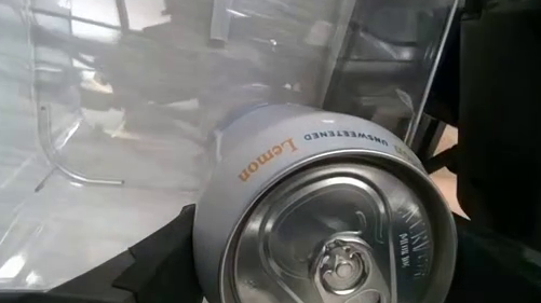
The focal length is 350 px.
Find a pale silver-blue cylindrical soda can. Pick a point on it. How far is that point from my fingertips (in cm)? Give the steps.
Where the fingertips would meet: pixel (317, 218), depth ≈ 10.9 cm
Pale silver-blue cylindrical soda can: pixel (320, 235), depth ≈ 8.1 cm
Forward = object depth − fingertip depth = 8.1 − 10.9 = -2.8 cm
Right of the fingertips ≈ -0.2 cm
Down from the fingertips ≈ -0.1 cm
Distance = √(forward² + right² + down²) = √((-2.8)² + (-0.2)² + (-0.1)²) = 2.8 cm
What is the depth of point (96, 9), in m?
0.175
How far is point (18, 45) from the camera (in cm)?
17.3
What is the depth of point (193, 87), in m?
0.202
